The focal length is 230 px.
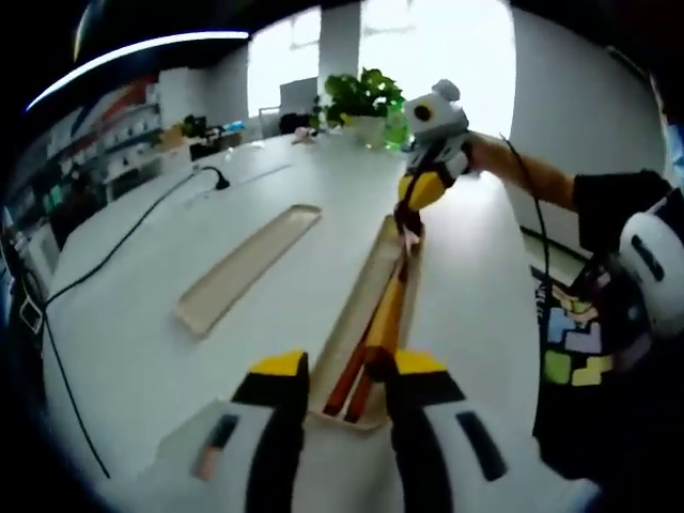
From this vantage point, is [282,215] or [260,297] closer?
[260,297]

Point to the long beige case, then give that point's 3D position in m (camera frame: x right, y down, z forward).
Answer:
(358, 310), at (0.008, 0.048, 0.185)

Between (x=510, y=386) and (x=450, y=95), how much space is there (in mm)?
316

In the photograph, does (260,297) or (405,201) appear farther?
(405,201)

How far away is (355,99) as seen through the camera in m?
0.772

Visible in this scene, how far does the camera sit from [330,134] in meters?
1.116

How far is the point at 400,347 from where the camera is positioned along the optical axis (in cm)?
15.6

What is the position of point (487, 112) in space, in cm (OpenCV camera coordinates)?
(141.8, -143.6, 161.9)

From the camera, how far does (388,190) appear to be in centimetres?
41.6

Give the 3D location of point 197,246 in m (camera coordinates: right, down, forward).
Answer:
(-0.208, -0.010, 0.256)

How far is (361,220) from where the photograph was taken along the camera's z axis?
1.028 ft

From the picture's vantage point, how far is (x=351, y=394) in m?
0.126

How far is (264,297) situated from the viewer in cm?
19.3

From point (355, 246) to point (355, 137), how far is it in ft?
2.404

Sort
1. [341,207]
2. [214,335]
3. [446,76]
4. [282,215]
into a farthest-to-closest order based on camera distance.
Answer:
[446,76] → [341,207] → [282,215] → [214,335]

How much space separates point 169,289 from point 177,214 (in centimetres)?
23.3

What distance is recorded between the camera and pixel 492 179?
1.970 feet

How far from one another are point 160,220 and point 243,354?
36.7 centimetres
